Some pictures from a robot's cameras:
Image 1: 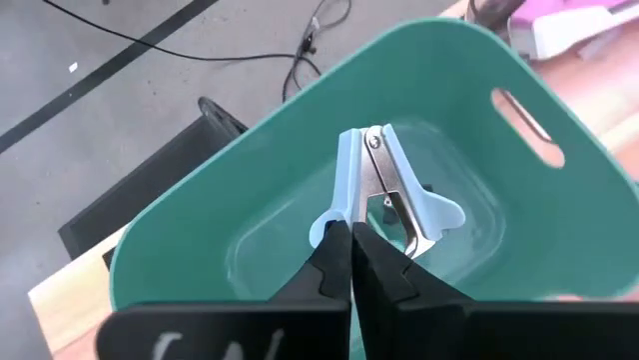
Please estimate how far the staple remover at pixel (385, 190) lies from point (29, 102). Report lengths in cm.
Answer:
185.5
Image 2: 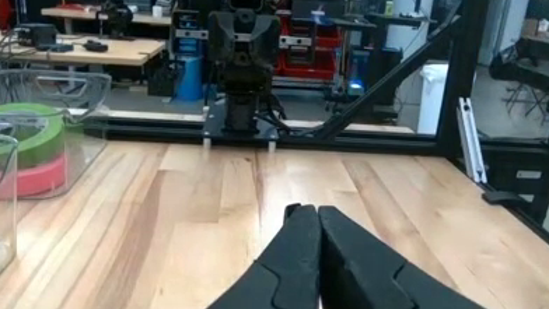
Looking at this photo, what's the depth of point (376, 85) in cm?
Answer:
76.2
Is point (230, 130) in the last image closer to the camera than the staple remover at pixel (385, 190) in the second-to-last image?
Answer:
No
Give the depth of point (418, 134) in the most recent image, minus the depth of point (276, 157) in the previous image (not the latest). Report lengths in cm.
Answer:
60.1
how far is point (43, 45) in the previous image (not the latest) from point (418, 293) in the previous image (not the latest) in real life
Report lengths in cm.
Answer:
196.1
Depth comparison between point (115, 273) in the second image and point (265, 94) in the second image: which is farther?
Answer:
point (265, 94) in the second image
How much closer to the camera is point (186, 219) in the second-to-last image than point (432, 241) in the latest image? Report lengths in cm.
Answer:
28.5
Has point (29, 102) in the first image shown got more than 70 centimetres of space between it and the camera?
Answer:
Yes
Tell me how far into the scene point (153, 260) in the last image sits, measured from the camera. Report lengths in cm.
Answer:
43.1
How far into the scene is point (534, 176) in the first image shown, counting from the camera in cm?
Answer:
22.1
